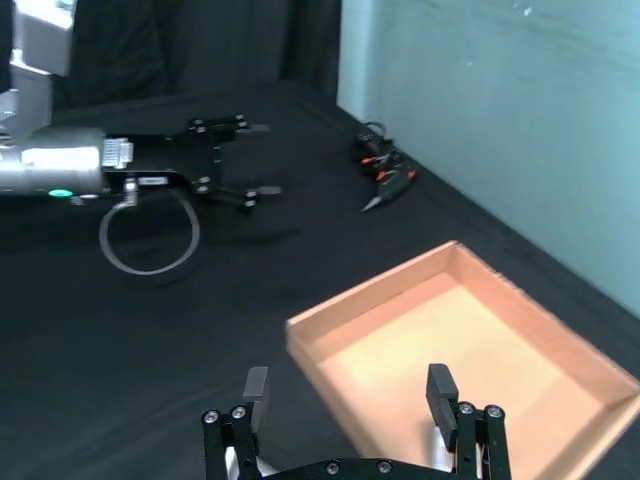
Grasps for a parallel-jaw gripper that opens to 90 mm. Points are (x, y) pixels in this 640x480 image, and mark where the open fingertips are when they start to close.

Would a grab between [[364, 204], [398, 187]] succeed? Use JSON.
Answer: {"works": false, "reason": "too_narrow"}

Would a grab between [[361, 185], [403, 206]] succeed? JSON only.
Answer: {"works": true}

